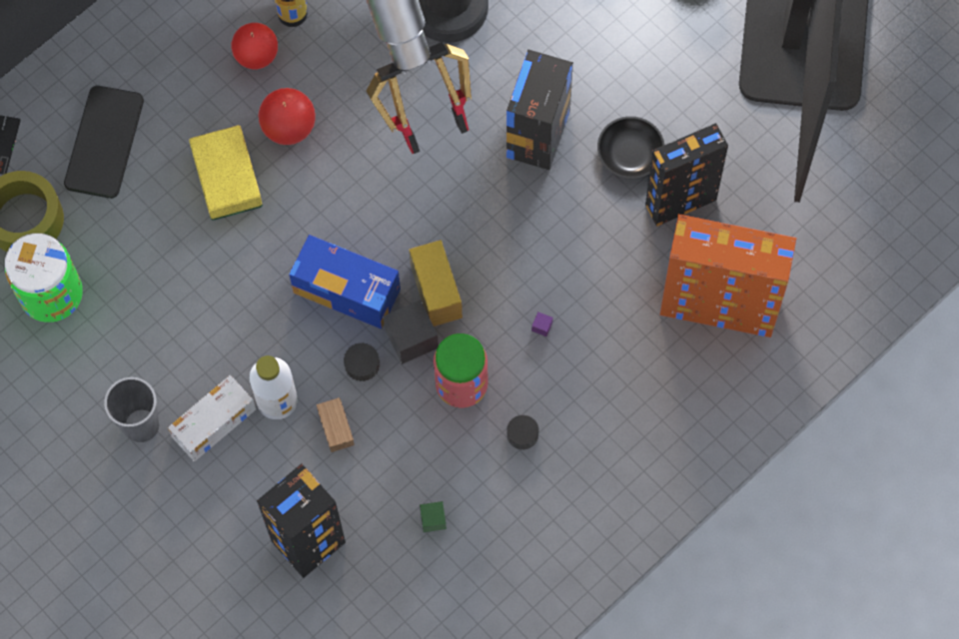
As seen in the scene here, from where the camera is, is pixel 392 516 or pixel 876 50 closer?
pixel 392 516

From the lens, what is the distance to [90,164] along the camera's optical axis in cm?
342.3

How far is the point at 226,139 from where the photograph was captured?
3.402m

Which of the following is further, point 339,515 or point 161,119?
point 161,119

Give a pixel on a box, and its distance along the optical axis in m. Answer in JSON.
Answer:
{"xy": [538, 109], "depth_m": 3.279}

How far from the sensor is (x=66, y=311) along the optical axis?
3334mm

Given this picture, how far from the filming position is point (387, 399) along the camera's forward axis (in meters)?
3.314

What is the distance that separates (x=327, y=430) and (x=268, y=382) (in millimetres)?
125

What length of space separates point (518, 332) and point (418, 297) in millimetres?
146

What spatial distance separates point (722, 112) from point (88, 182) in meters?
0.882

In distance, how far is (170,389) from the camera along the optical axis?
130.78 inches

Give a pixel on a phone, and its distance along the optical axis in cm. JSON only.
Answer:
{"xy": [104, 142], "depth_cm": 343.4}

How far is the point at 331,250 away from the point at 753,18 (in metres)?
0.693

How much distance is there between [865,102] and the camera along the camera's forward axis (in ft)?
11.323

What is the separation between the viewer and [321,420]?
10.807ft

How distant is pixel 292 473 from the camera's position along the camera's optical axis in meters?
3.066

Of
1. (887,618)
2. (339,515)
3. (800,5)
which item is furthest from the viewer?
(887,618)

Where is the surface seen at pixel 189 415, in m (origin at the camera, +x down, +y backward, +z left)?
(0.127, -3.262, 0.381)

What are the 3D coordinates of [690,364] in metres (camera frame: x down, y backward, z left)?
(0.061, -3.326, -0.283)
